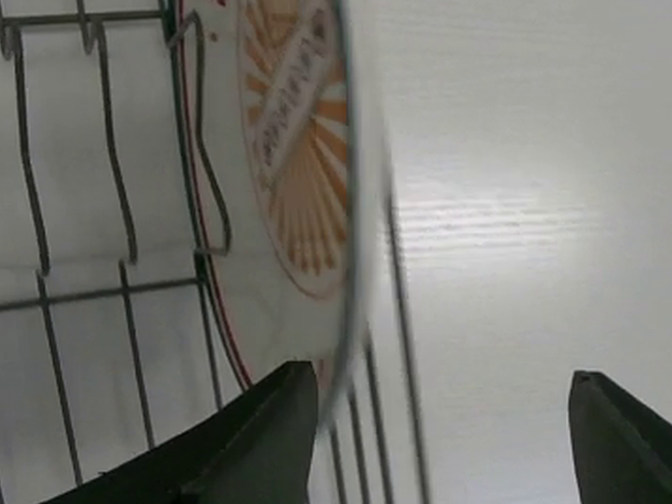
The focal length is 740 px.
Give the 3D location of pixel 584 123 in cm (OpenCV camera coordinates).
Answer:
(12.5, -6.5, 36.2)

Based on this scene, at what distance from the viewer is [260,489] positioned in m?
0.109

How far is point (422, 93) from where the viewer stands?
1.155 feet

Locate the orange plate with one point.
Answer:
(277,138)

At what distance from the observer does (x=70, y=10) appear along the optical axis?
0.331m

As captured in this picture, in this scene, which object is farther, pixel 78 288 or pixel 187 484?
pixel 78 288

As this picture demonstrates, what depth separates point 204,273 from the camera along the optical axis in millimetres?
338

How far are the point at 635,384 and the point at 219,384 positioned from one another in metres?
0.212

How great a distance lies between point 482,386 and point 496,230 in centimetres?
7.8

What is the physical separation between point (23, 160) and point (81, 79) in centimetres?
4.2

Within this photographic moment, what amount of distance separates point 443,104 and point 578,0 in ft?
0.290

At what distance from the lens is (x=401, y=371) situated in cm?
35.6

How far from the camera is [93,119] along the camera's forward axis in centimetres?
33.5

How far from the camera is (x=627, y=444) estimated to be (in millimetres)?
96

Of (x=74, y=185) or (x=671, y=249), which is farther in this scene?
(x=671, y=249)

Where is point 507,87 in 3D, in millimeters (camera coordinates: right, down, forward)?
(84, -80, 356)

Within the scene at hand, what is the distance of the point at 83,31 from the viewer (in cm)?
33.0

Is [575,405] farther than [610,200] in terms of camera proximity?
No
